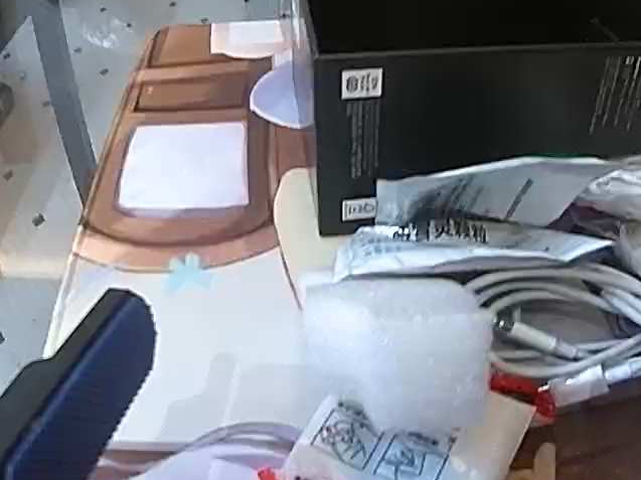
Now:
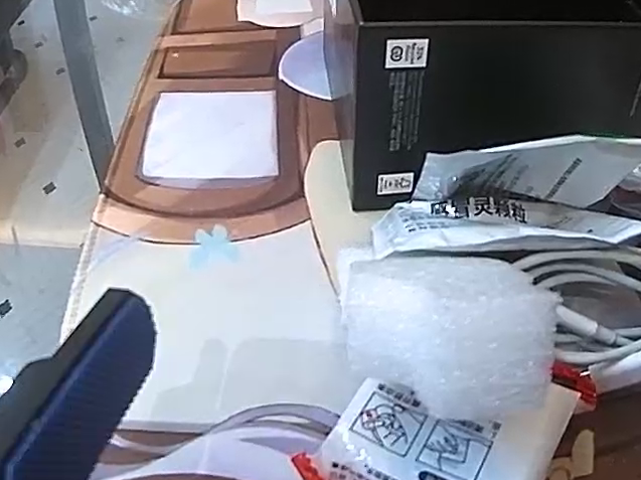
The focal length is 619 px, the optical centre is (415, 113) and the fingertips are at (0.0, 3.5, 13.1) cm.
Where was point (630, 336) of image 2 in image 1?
[590, 350]
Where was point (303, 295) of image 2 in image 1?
[271, 318]
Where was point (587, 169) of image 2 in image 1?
[540, 189]
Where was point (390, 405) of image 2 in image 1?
[349, 421]
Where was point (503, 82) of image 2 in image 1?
[460, 106]
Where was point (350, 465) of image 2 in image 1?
[312, 478]
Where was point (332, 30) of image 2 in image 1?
[300, 60]
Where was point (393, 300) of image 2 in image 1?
[342, 320]
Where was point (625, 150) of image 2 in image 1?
[576, 169]
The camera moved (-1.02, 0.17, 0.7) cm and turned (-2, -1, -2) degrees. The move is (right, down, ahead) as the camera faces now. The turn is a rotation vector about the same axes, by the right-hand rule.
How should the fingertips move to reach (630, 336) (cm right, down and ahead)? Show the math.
Same point in image 1: (590, 350)
Lens distortion: too large to triangulate
Estimated depth: about 16.5 cm
Right of the camera: about 6.3 cm
Down from the camera: about 6.5 cm
From the fingertips = (right, down, depth) - fingertips = (6.3, 6.5, 16.5) - (0.0, 3.5, 13.1) = (6.3, 3.0, 3.4) cm
Would closing now pinch that exact spot? no
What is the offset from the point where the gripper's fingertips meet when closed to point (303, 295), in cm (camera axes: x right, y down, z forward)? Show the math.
Same point in image 1: (271, 318)
Lens distortion: too large to triangulate
Estimated depth: about 18.7 cm
Right of the camera: about -3.5 cm
Down from the camera: about 5.7 cm
From the fingertips = (right, down, depth) - fingertips = (-3.5, 5.7, 18.7) - (0.0, 3.5, 13.1) = (-3.5, 2.2, 5.6) cm
Would closing now pinch that exact spot? no
